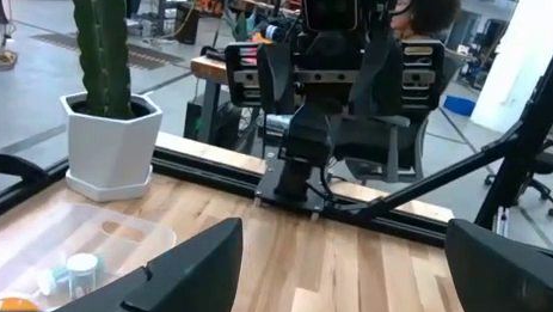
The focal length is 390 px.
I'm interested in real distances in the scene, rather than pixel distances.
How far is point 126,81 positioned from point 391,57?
438 mm

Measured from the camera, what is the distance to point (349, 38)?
1.065ft

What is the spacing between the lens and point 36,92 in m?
3.44

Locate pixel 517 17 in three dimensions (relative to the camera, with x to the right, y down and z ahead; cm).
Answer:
(296.6, -171.1, 450.1)

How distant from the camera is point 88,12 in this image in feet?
1.83

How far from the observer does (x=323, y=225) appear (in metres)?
0.70

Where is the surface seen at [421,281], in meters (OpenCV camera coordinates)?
(0.236, 0.204, 0.601)

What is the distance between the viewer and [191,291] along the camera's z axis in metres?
0.07

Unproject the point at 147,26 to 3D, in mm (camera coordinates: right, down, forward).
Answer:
(-1681, -1697, 5344)

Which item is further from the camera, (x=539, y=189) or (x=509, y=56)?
(x=509, y=56)

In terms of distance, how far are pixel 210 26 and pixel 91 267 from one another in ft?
17.16

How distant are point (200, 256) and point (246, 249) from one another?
0.53 metres

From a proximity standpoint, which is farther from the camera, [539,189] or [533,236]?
[539,189]

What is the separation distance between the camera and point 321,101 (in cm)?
34.8

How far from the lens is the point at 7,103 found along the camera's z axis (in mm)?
3121

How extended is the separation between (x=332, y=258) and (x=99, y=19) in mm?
486

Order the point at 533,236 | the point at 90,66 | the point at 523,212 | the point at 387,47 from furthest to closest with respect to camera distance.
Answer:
the point at 523,212 > the point at 533,236 > the point at 90,66 > the point at 387,47

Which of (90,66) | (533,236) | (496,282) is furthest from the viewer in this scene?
(533,236)

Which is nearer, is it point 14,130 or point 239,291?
point 239,291

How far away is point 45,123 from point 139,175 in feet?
8.86

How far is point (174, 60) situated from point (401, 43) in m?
5.02

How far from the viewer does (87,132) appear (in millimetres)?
587

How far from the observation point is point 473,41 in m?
4.88
